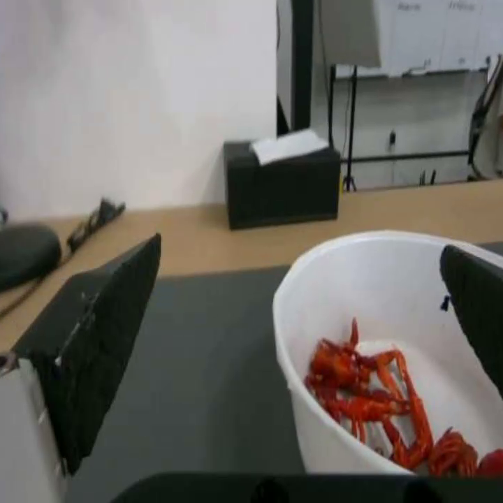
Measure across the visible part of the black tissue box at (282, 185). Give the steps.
True span ≈ 20.6 cm
Edge pixels: (226, 185), (339, 185)
Apparent span = 339 − 226 = 113 px
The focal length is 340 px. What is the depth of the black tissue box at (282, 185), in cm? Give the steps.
Distance = focal length × true span / apparent span = 340 × 20.6 / 113 = 62.0 cm
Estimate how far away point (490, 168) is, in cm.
202.4
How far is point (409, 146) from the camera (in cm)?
326.0
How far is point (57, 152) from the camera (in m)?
0.641
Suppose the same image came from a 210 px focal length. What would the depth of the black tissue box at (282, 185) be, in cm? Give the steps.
Distance = focal length × true span / apparent span = 210 × 20.6 / 113 = 38.3 cm
